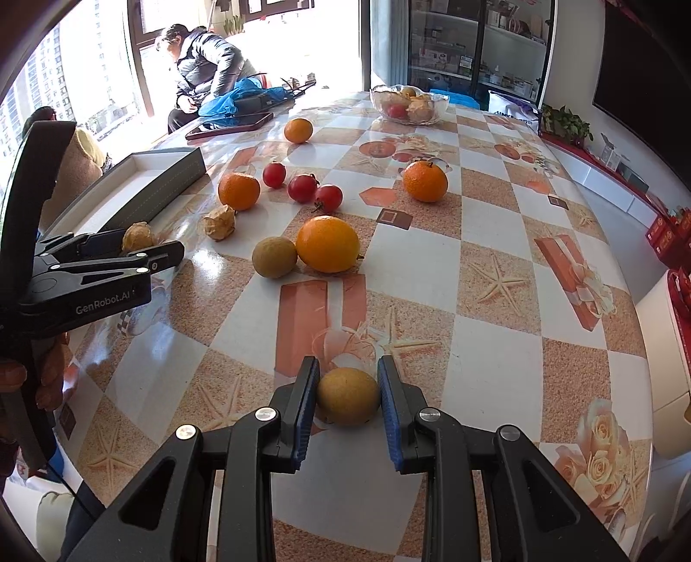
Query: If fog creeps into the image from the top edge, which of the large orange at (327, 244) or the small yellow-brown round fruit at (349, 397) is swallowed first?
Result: The large orange.
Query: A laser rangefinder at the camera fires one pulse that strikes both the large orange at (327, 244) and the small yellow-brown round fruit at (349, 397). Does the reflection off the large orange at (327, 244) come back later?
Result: Yes.
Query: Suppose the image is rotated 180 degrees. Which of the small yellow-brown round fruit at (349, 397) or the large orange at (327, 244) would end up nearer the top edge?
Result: The small yellow-brown round fruit.
